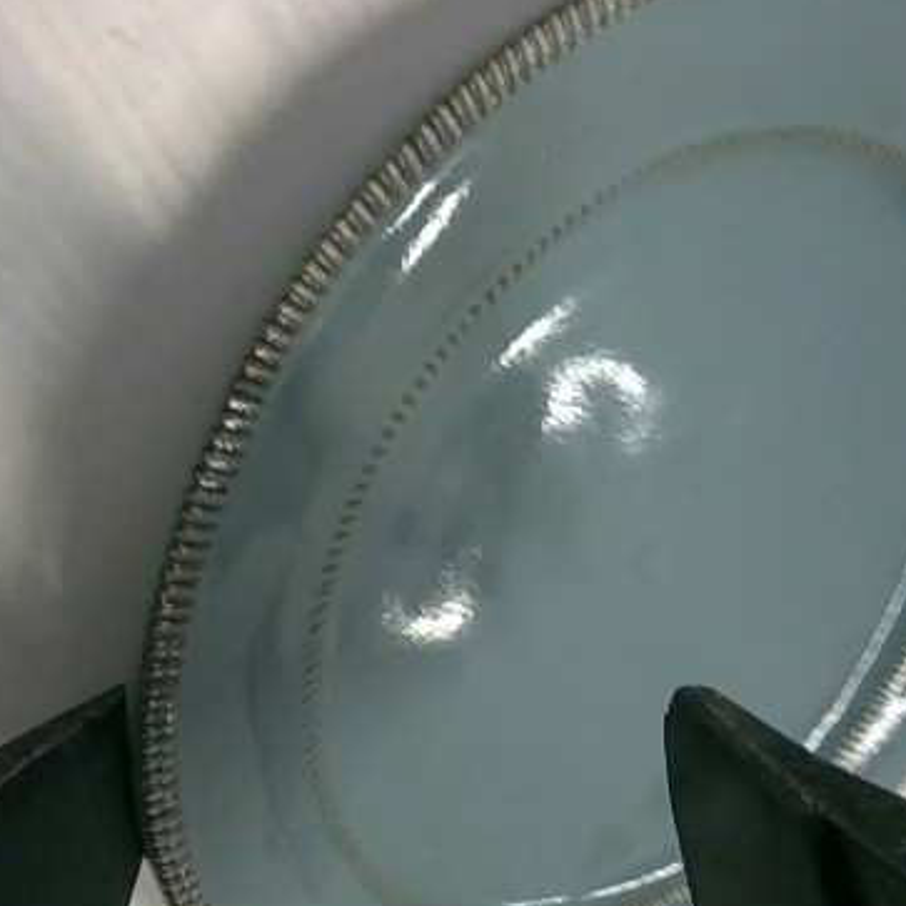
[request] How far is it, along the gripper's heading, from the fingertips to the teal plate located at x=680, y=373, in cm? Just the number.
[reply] 5.4
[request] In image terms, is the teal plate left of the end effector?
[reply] no
